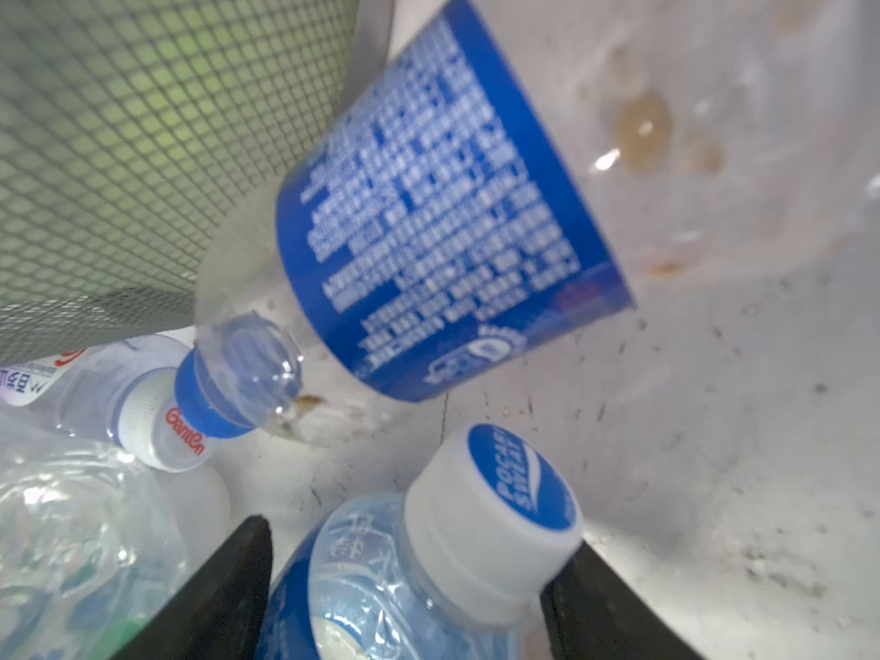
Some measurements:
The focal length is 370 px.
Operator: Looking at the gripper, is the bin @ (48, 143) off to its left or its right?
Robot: Left.
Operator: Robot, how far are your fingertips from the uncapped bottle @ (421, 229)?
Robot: 7.6cm.
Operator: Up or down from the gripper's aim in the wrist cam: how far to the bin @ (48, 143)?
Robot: Up: 8.5cm.
